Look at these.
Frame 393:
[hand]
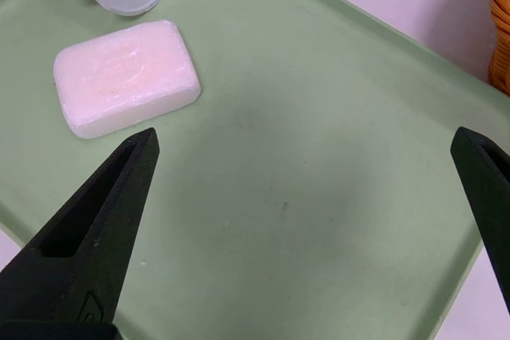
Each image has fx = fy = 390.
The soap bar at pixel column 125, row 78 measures 8.5 cm across.
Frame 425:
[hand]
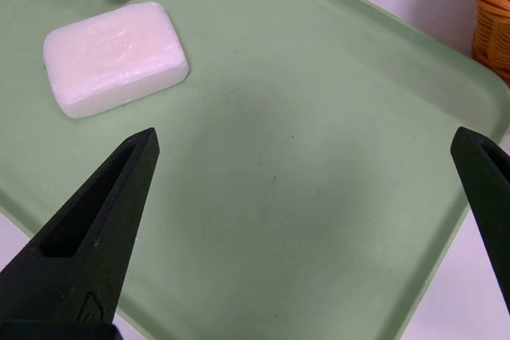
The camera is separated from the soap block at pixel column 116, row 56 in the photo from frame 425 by 24.7 cm.
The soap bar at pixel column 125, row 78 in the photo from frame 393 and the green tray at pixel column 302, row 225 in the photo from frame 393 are 14.5 cm apart.
